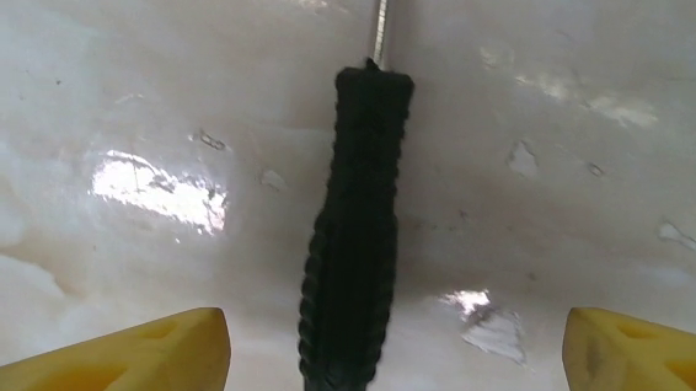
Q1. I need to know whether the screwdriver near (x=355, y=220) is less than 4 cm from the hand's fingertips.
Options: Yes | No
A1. Yes

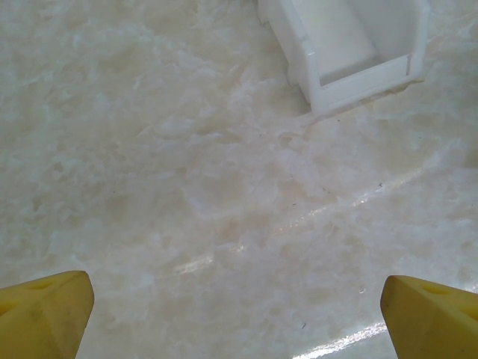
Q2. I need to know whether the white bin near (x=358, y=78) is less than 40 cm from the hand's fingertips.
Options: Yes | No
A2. Yes

